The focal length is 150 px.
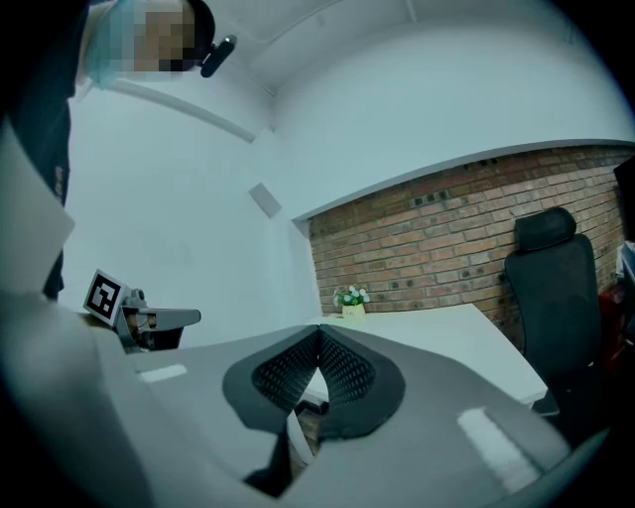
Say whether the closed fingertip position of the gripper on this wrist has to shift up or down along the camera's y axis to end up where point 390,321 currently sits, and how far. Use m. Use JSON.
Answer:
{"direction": "down", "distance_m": 0.284}

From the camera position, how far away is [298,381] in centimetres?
8.3

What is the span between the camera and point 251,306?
75.9cm

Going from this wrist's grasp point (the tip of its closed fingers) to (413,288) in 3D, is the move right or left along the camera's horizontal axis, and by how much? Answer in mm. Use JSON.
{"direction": "right", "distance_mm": 484}

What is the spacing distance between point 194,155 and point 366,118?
3.304ft

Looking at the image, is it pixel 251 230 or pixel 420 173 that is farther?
pixel 251 230

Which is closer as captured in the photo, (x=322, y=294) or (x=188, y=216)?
(x=188, y=216)

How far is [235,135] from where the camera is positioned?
86.4 cm

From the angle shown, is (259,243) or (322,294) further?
(322,294)

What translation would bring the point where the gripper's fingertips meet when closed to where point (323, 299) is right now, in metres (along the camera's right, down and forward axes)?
(0.028, 0.269, 0.887)

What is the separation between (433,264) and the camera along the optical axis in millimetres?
643

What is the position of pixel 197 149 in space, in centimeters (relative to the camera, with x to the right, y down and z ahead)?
(-73.6, -61.5, 63.9)

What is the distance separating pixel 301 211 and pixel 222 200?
47.1cm

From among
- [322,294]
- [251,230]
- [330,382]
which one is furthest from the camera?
[322,294]

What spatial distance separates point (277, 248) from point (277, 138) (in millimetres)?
914

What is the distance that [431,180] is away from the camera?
63.9 cm

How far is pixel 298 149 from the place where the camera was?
0.926 m

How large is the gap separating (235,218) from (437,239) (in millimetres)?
1094

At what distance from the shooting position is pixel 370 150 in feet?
2.167

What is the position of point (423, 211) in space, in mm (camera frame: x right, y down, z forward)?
(526, -207, 671)

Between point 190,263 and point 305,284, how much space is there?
0.653 meters

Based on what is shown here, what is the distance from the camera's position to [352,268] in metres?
0.887

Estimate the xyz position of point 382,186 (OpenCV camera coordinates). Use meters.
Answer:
(0.314, -0.337, 0.697)

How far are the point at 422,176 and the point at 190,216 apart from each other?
1211mm

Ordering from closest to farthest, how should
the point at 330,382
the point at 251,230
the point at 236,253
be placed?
the point at 330,382, the point at 236,253, the point at 251,230

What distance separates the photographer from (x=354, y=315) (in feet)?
2.489

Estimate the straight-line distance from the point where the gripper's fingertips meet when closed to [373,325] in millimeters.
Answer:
670
